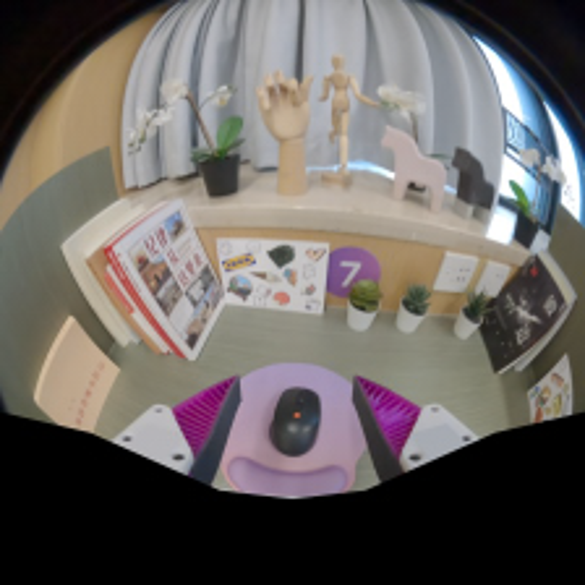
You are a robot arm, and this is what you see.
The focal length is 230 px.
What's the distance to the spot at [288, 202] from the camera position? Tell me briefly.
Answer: Roughly 37.0 centimeters.
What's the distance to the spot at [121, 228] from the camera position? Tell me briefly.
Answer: Roughly 30.2 centimeters.
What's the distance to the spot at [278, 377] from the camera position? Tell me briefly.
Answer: Roughly 35.9 centimeters.
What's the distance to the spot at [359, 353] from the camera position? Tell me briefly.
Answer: Roughly 39.3 centimeters.
